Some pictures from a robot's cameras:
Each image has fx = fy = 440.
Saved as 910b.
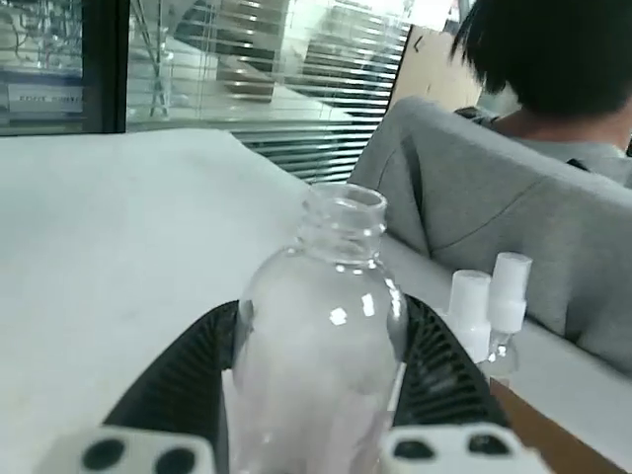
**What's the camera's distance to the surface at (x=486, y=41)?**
~44.8 cm

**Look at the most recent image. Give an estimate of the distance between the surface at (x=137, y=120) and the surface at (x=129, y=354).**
~58.0 cm

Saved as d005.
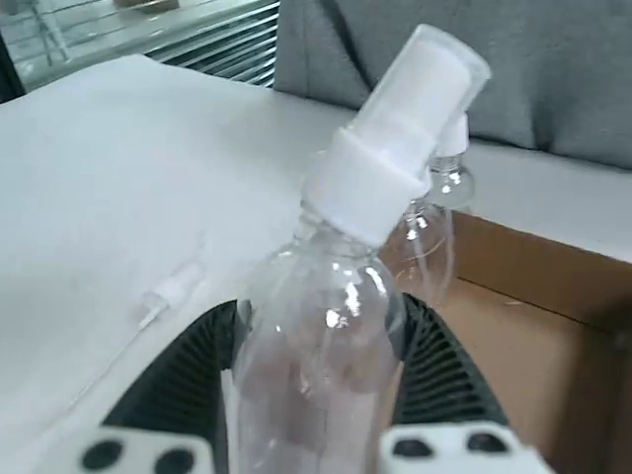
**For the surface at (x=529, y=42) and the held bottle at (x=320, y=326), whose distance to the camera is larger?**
the surface at (x=529, y=42)

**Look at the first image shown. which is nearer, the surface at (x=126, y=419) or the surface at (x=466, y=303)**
the surface at (x=126, y=419)

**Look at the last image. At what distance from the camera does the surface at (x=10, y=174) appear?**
~44.8 cm

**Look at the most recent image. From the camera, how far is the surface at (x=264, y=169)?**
~42.7 cm

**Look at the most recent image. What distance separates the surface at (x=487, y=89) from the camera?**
~36.5 cm

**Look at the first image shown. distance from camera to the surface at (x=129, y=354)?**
~31.2 cm

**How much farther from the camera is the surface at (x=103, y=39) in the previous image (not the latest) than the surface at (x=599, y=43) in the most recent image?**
35.2 cm

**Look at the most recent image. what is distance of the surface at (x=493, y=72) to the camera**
~34.7 cm

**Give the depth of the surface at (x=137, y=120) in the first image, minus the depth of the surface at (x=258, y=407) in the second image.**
66.0 cm

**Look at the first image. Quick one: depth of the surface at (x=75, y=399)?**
~27.2 cm

